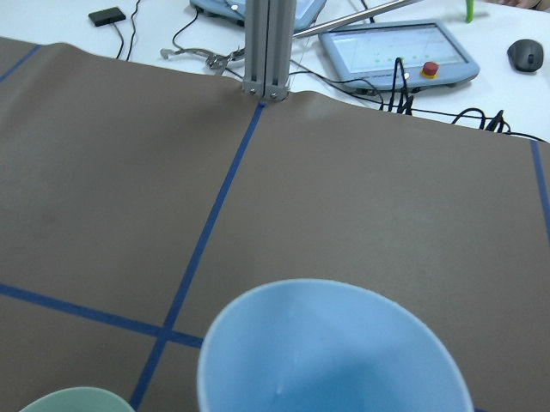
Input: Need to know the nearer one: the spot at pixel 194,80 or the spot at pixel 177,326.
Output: I'd say the spot at pixel 177,326.
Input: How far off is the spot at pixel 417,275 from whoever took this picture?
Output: It's 433 millimetres away.
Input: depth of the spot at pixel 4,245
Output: It's about 432 millimetres away.
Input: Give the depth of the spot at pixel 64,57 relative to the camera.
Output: Somewhere near 648 millimetres.
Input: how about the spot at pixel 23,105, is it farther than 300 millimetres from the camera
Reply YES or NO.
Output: YES
